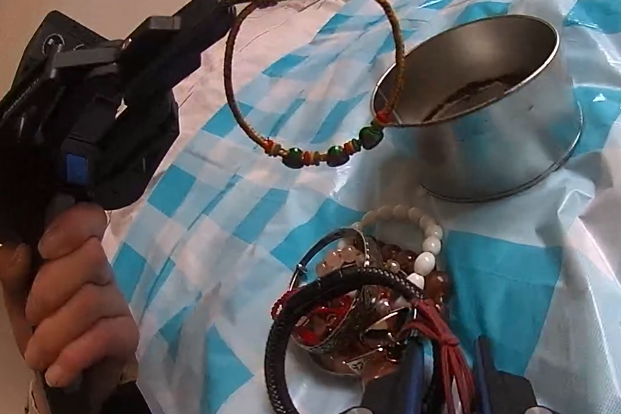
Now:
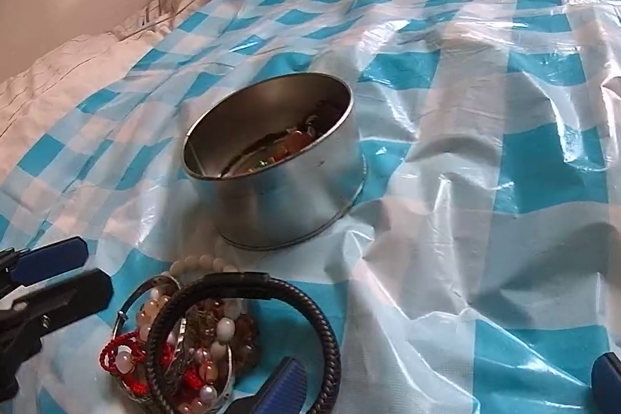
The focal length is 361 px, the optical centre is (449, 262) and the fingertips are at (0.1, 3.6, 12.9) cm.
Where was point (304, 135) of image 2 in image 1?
[509, 83]
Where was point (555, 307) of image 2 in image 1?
out of view
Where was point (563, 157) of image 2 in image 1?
out of view
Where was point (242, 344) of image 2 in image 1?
[432, 303]
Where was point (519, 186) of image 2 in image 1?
out of view
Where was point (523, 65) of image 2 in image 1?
out of view
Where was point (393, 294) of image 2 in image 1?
[612, 264]
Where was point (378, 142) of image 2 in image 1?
[594, 89]
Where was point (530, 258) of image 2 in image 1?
out of view
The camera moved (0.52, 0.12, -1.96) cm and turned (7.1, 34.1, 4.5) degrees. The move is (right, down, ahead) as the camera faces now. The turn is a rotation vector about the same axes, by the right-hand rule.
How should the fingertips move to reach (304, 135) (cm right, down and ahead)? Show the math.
Same point in image 1: (509, 83)
Lens distortion: too large to triangulate
Depth by eye ≈ 18.8 cm
Right of the camera ≈ -8.4 cm
Down from the camera ≈ -7.3 cm
From the fingertips = (right, down, depth) - fingertips = (-8.4, -7.3, 18.8) - (0.1, 3.6, 12.9) = (-8.5, -10.9, 5.9) cm
Between the fingers? no
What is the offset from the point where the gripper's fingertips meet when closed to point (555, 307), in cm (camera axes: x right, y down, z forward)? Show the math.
Same point in image 1: out of view, so can't triangulate
Depth by eye ≈ 13.8 cm
Right of the camera ≈ 4.2 cm
Down from the camera ≈ 1.8 cm
From the fingertips = (right, down, depth) - fingertips = (4.2, 1.8, 13.8) - (0.1, 3.6, 12.9) = (4.1, -1.8, 0.9) cm
Between the fingers? maybe
